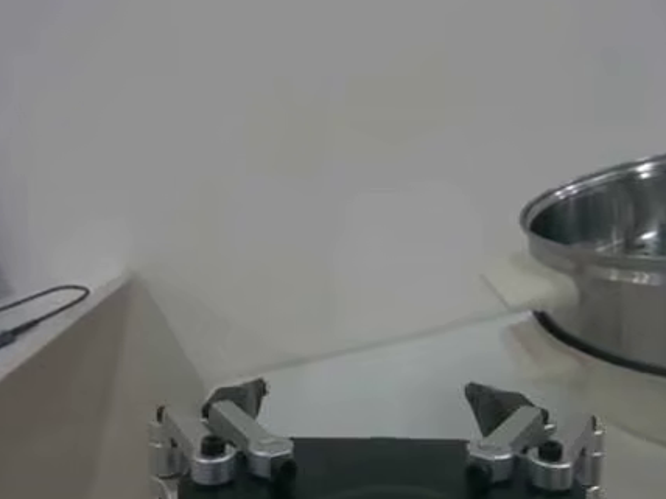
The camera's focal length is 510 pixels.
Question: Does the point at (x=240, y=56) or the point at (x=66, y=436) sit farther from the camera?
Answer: point at (x=66, y=436)

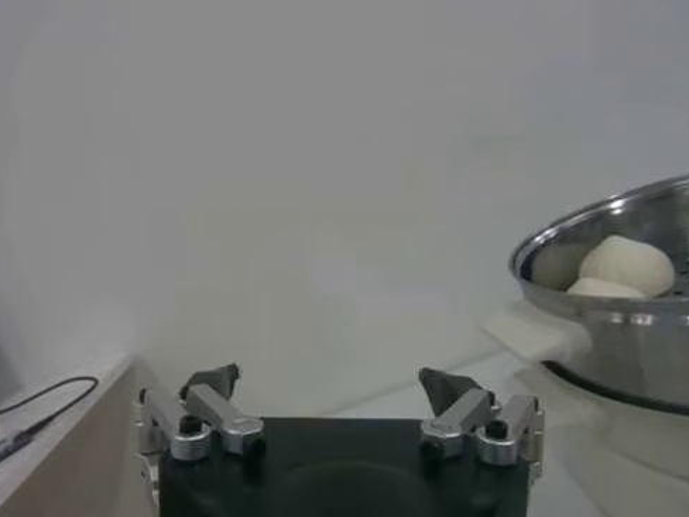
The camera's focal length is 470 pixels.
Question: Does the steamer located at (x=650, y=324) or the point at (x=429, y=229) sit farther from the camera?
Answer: point at (x=429, y=229)

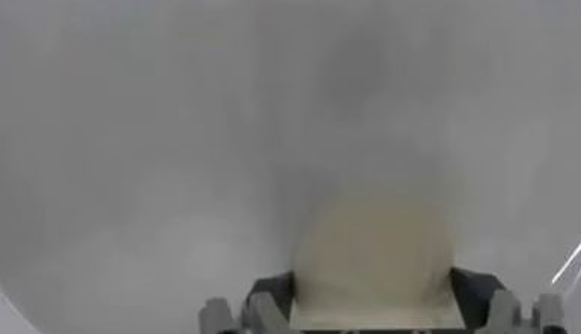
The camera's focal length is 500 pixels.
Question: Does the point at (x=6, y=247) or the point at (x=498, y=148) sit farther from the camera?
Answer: point at (x=498, y=148)

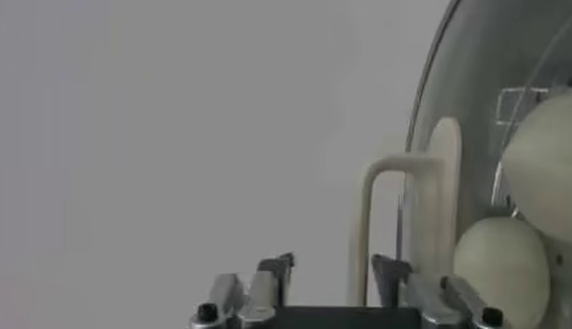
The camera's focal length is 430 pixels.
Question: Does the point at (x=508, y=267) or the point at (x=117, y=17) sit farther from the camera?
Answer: point at (x=117, y=17)

